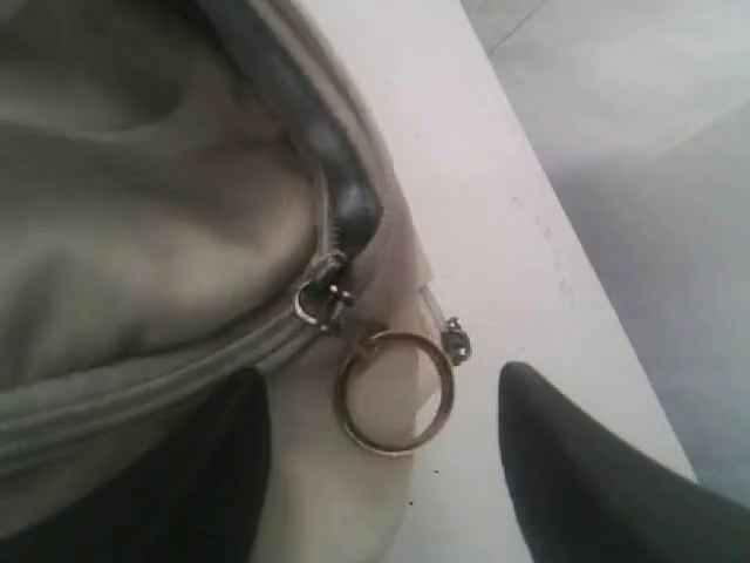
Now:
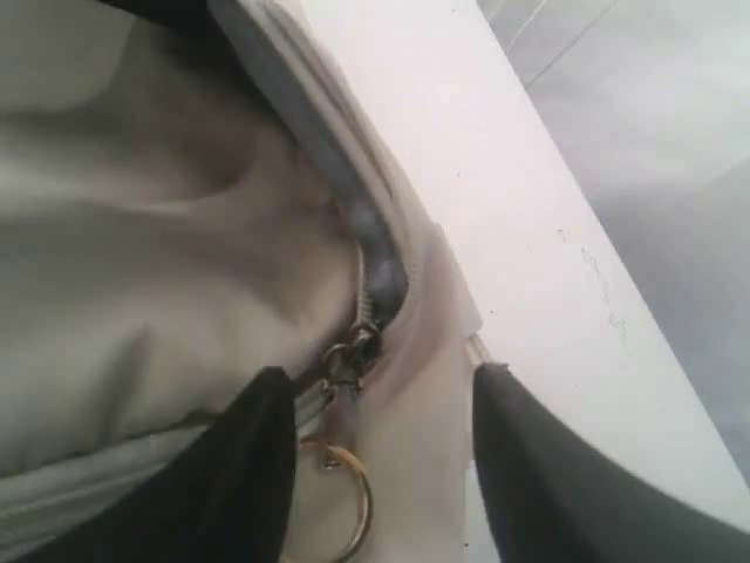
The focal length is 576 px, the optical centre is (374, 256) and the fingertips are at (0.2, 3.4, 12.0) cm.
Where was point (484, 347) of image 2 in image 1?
[433, 298]
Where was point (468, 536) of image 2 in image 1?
[413, 491]
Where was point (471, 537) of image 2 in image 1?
[418, 492]
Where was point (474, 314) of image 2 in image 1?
[425, 270]
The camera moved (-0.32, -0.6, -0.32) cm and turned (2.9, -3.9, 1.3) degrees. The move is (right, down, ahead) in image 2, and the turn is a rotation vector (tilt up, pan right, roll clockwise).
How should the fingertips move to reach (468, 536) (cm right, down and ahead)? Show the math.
In image 1: (413, 491)
Lens distortion: small, but the point shifts too little to triangulate reliably
Depth by eye ≈ 32.1 cm
Right of the camera ≈ 5.2 cm
Down from the camera ≈ 15.4 cm
Offset = (right, down, depth) − fingertips = (5.2, 15.4, 32.1) − (0.2, 3.4, 12.0) = (5.0, 12.0, 20.1) cm
Between the fingers? no
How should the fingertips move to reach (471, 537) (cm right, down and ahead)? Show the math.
In image 1: (418, 492)
Lens distortion: small, but the point shifts too little to triangulate reliably
Depth by eye ≈ 32.1 cm
Right of the camera ≈ 5.4 cm
Down from the camera ≈ 15.5 cm
Offset = (right, down, depth) − fingertips = (5.4, 15.5, 32.1) − (0.2, 3.4, 12.0) = (5.2, 12.1, 20.1) cm
Between the fingers? no
